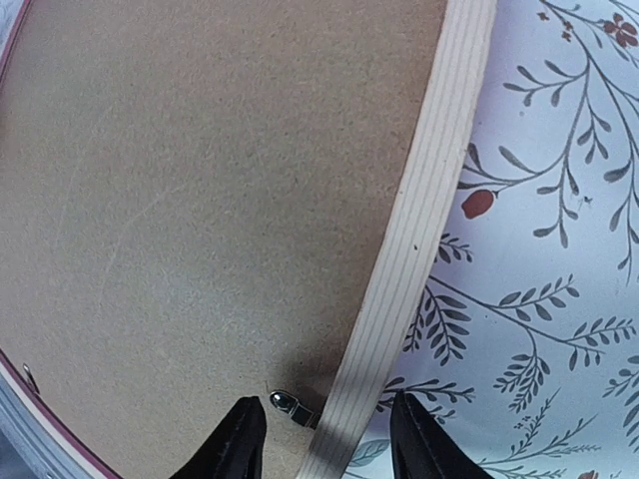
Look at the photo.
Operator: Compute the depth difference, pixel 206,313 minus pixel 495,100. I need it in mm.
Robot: 24
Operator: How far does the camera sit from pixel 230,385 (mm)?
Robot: 116
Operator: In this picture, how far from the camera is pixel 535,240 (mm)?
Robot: 92
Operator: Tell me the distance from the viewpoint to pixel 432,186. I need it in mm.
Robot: 87
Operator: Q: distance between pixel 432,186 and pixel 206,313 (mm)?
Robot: 88
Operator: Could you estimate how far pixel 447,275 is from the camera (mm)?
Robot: 101
